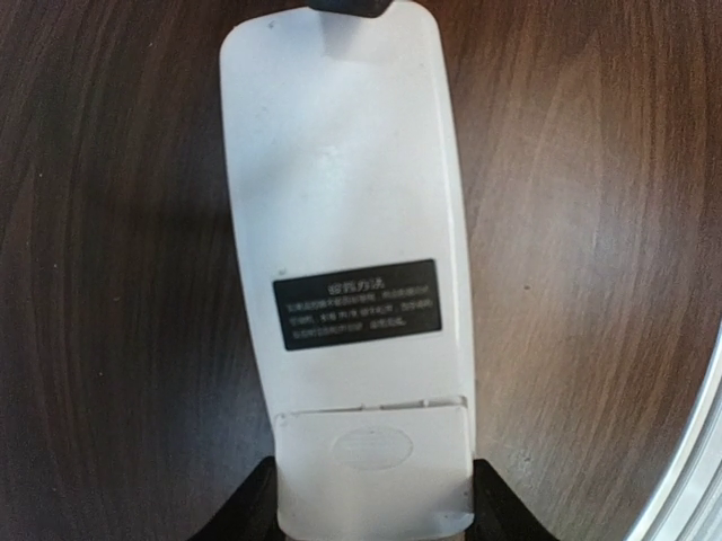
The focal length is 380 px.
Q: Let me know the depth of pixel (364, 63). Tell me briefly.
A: Looks like 7.6 centimeters.
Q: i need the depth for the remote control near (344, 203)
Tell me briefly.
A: Its depth is about 8.1 centimeters.
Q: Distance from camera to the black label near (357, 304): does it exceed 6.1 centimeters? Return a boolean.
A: true
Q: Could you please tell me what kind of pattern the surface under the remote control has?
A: Wood grain
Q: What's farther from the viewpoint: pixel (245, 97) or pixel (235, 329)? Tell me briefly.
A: The more distant is pixel (235, 329).
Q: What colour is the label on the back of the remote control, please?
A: The label is black.
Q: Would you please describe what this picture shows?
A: A white remote control lies face down on a dark brown wood-grain surface, with a black label on its back and black gripper fingers at the bottom edge of the view.
